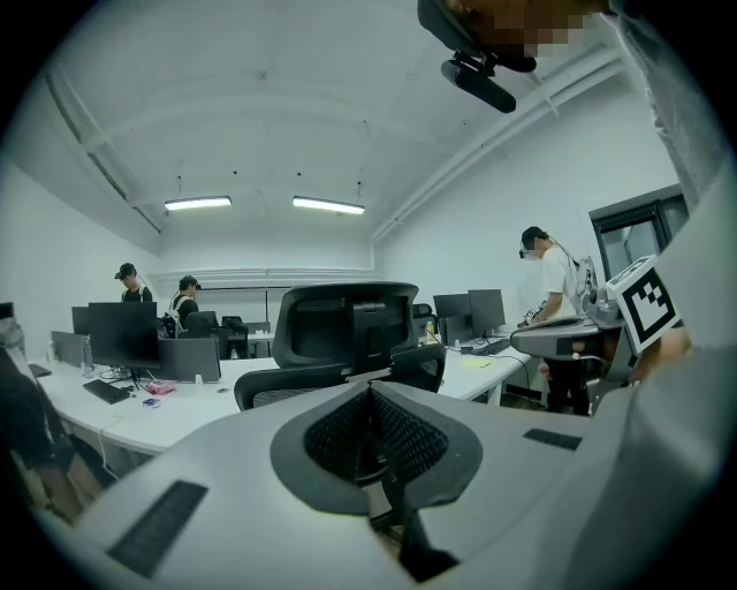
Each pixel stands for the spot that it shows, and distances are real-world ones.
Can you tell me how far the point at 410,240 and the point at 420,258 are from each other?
0.521 meters

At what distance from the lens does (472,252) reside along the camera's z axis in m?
2.208

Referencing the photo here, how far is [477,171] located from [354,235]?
3.073 m

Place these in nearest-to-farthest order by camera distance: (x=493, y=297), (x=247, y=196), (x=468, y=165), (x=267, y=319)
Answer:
(x=493, y=297), (x=468, y=165), (x=247, y=196), (x=267, y=319)

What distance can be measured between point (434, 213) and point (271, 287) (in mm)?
3877

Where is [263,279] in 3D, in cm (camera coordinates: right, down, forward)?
(-228.6, -38.1, 342.4)

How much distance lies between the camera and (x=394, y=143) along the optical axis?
6.839 feet

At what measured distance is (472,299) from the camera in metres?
1.344

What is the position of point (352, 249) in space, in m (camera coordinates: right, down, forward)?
(-0.404, -1.207, 4.313)

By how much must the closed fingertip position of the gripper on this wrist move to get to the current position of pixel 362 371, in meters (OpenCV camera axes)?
(-0.019, 0.071, 0.167)

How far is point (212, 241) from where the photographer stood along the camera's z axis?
3.027 meters

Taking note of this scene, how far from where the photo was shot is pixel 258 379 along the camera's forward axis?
26.8 centimetres

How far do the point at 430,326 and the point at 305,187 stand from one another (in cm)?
323.4

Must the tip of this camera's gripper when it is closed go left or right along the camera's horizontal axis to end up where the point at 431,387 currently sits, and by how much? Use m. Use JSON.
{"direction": "right", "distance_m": 0.166}

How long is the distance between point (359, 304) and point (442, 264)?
278.3 centimetres

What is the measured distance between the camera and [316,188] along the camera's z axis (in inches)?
116.72

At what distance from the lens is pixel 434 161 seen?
7.908ft

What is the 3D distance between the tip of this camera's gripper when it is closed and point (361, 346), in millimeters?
162

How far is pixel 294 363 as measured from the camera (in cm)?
30.5

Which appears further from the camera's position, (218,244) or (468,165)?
(218,244)

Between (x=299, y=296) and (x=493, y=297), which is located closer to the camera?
(x=299, y=296)

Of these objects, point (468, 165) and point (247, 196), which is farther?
point (247, 196)

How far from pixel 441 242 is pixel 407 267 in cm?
100.2

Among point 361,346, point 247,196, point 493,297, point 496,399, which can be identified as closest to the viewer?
point 361,346

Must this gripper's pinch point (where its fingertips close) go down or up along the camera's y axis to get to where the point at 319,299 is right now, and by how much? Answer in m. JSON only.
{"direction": "up", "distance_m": 0.050}

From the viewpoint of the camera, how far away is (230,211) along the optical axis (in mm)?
2962

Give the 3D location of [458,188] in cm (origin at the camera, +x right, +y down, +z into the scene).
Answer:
(140.7, -170.2, 229.0)
